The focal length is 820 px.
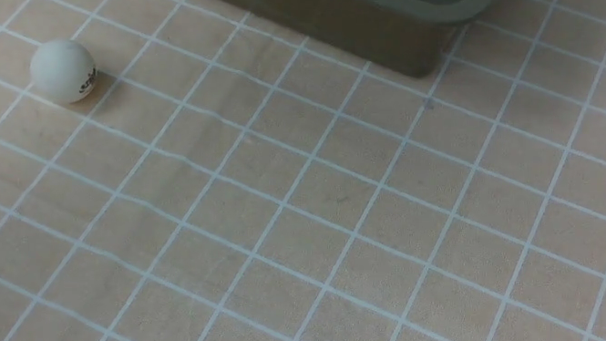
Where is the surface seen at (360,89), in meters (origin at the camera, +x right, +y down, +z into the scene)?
(0.039, -0.054, 0.559)

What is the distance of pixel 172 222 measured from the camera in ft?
1.638

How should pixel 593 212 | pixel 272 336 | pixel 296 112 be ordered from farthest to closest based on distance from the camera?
pixel 296 112
pixel 593 212
pixel 272 336

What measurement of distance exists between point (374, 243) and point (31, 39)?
281 mm

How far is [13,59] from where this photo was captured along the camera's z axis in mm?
571

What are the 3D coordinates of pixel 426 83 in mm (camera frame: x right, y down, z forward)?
(83, -59, 562)

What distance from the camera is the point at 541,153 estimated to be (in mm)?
530

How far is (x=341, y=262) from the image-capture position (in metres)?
0.485

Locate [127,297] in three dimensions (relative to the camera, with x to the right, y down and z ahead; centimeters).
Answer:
(-10.0, 7.3, 47.1)

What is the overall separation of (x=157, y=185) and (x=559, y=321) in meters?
0.253

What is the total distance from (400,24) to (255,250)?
0.531 ft

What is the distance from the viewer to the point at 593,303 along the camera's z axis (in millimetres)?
470

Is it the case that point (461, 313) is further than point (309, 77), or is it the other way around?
point (309, 77)

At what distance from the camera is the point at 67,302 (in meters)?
0.469

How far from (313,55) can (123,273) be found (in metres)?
0.203

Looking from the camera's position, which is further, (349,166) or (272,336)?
(349,166)

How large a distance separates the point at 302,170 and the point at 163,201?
8.8cm

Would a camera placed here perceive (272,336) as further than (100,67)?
No

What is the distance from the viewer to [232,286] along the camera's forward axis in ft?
1.559

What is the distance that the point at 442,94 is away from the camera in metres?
0.557

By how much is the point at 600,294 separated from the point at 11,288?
1.110ft

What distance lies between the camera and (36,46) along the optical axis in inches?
22.75

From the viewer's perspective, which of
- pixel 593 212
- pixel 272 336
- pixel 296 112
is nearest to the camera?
pixel 272 336
